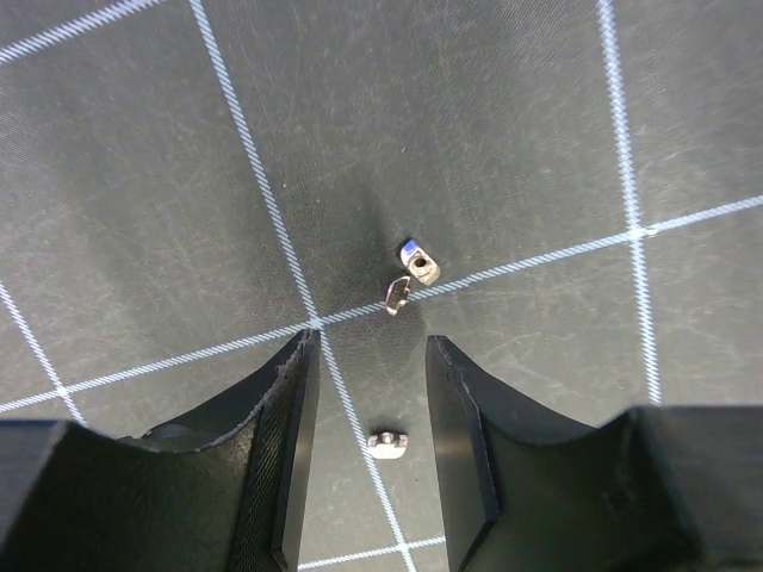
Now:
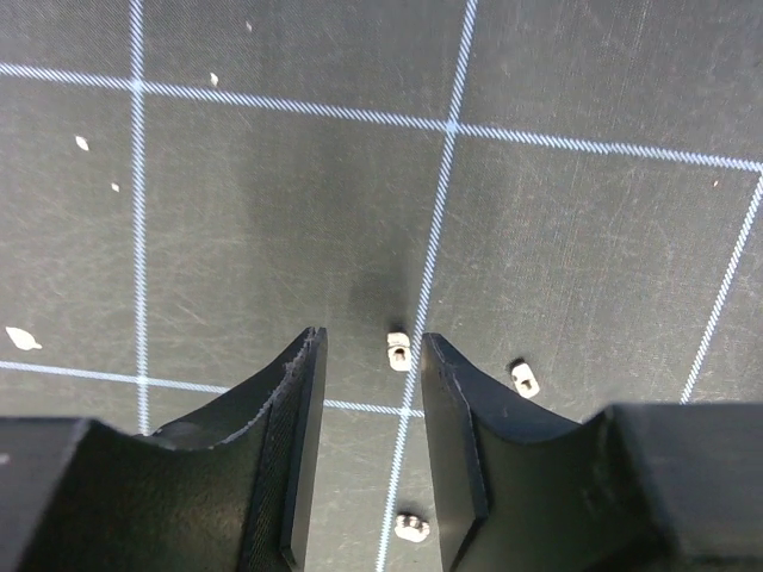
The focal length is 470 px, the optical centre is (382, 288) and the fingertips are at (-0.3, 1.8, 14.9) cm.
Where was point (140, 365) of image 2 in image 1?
[51, 377]
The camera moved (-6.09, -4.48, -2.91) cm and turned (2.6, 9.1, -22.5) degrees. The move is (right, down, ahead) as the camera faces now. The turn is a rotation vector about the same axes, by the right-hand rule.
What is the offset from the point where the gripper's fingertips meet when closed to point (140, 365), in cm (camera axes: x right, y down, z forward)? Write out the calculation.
In image 1: (51, 377)
Lens distortion: small
Corrected for the turn = (51, 377) rotated by (-2.6, -9.1, 22.5) degrees = (-91, 243)
Disparity in x = -91 - 140 = -231 px
Pixels from centre = -91 - 382 = -473 px
Depth = (focal length · move right - pixels from centre · move ahead) / disparity = (470 · (-6.09) - (-473) · (-2.91)) / (-231) = (-2862.3 - 1376.43) / (-231) = -4238.73 / (-231) = 18.3 cm
Right of the camera = (x - centre x) · depth / focal length = (140 - 382) · 18.3 / 470 = -9.4 cm
Down from the camera = (y - centre y) · depth / focal length = (365 - 288) · 18.3 / 470 = 3.0 cm
From the fingertips = (right, down, depth) - fingertips = (-9.4, 3.0, 18.3) - (-0.3, 1.8, 14.9) = (-9.1, 1.2, 3.4) cm
Between the fingers? no
